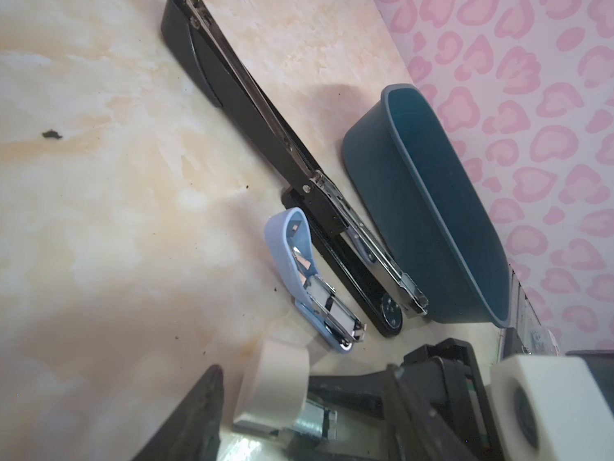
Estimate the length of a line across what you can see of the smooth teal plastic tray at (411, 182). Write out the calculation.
True span ≈ 21.1 cm
Opposite edges: (373, 107), (484, 321)
Span in the image = √((484 - 373)² + (321 - 107)²) = 241 px
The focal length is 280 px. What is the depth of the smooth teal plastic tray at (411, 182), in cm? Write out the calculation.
Depth = focal length × true span / span in the image = 280 × 21.1 / 241 = 24.5 cm
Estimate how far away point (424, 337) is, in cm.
28.4
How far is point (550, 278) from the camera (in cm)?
60.9
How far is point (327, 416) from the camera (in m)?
0.14
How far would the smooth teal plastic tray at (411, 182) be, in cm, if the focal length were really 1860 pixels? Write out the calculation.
Depth = focal length × true span / span in the image = 1860 × 21.1 / 241 = 162.8 cm
